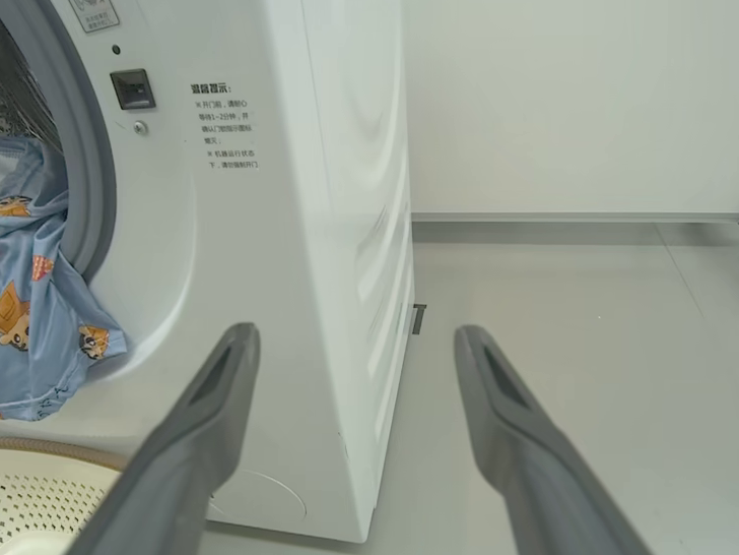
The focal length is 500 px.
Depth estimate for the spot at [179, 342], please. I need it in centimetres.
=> roughly 35.6 centimetres
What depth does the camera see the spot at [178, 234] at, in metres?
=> roughly 0.319 metres
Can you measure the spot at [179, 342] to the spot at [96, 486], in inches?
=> roughly 9.4 inches
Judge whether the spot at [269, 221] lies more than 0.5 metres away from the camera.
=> no
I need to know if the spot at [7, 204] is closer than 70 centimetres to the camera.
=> yes
